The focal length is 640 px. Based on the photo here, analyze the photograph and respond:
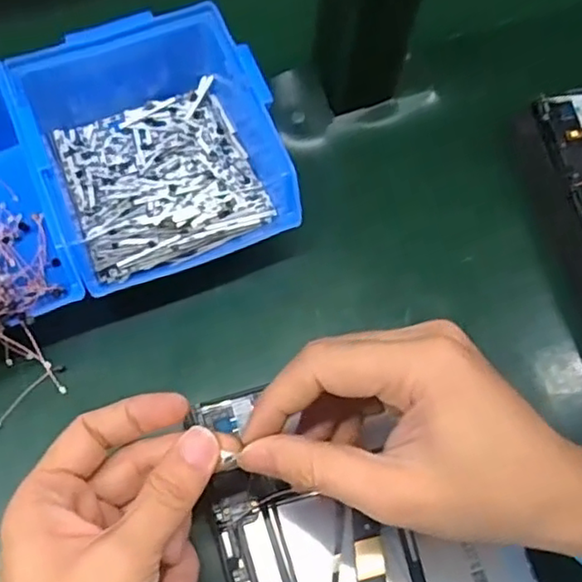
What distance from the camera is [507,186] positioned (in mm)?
404

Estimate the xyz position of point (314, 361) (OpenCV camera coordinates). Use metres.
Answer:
(0.009, 0.026, 0.237)

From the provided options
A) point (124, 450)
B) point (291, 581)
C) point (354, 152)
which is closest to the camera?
point (124, 450)

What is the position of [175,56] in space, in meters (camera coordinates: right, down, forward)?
(-0.071, -0.142, 0.403)

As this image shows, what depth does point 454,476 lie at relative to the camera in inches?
9.07

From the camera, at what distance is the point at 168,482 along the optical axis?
0.242 meters

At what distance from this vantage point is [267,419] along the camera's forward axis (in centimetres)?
24.7

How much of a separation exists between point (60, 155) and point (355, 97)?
18.2cm

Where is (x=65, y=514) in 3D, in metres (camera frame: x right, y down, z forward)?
(-0.087, 0.086, 0.237)

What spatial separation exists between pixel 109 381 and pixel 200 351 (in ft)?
0.178

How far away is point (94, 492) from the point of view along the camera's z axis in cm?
26.3

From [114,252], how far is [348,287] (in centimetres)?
13.8

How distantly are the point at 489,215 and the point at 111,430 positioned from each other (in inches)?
10.20

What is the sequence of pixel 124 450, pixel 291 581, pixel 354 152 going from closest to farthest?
pixel 124 450 < pixel 291 581 < pixel 354 152

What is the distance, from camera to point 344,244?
1.305ft

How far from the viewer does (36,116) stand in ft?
1.243

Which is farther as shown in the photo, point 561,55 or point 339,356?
point 561,55

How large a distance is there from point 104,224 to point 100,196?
22mm

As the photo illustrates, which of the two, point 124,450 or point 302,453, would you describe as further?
point 124,450

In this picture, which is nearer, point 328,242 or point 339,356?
point 339,356

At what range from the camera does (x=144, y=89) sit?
40.9cm

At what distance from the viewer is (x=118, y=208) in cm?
37.2

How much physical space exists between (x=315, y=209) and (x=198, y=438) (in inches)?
7.45
